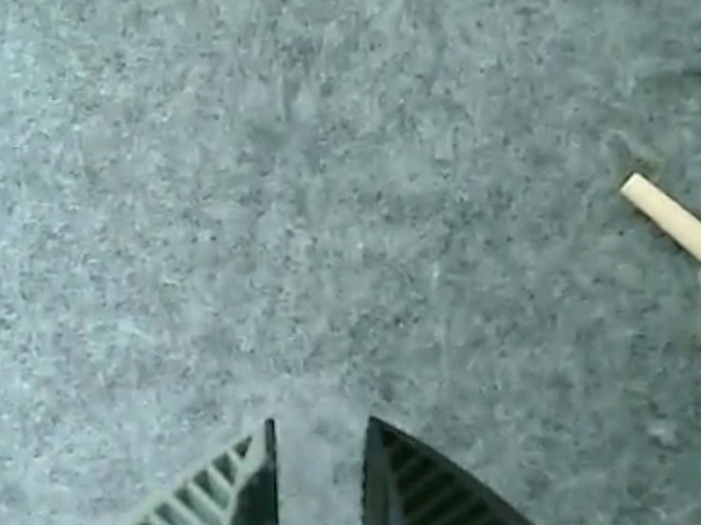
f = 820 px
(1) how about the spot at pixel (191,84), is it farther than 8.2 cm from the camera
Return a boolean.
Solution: True
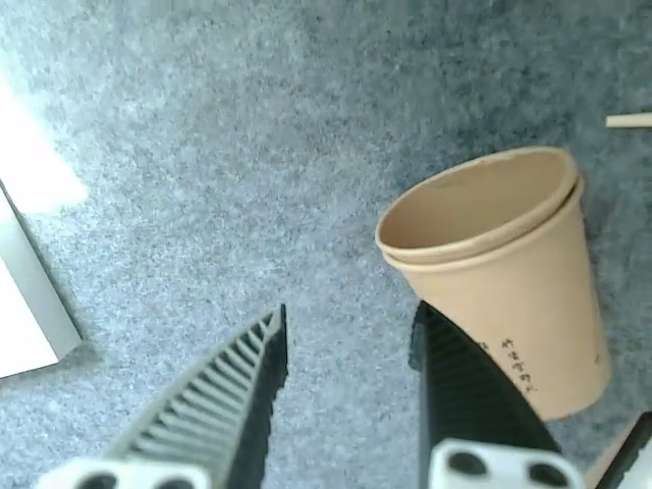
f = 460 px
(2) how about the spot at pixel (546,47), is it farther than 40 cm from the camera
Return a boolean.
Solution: False
